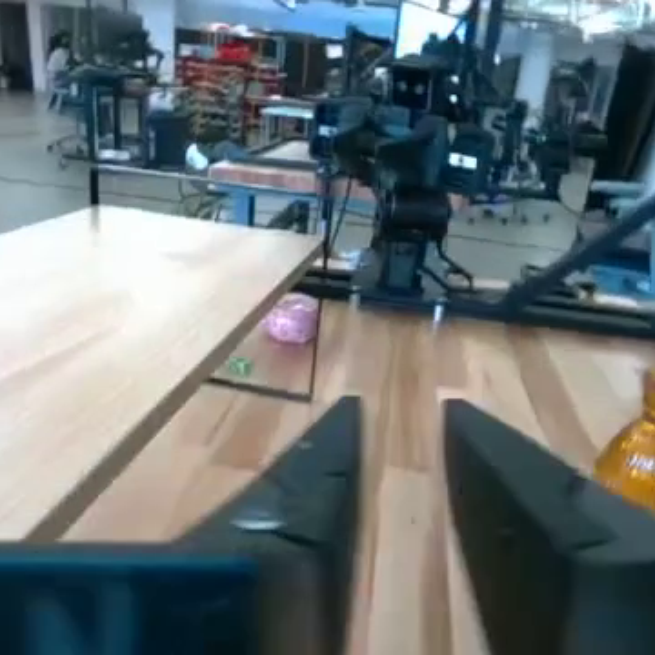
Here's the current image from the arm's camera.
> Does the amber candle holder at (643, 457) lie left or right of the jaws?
right
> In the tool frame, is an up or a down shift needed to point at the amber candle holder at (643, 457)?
down
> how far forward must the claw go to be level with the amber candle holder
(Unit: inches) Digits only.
11.4
